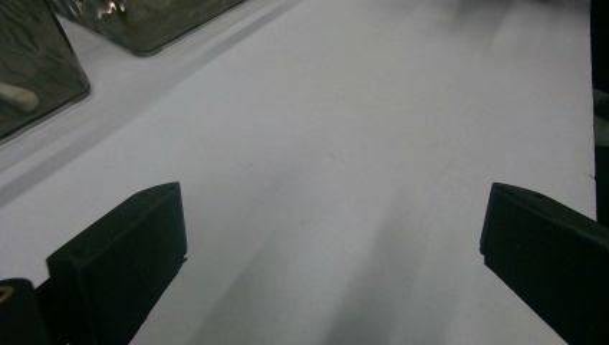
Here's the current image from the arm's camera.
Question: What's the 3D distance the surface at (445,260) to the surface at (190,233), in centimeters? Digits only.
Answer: 11.3

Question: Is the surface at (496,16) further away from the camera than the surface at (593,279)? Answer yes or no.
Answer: yes

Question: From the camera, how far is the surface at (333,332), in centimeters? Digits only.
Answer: 11.6

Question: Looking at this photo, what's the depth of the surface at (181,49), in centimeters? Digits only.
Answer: 20.5

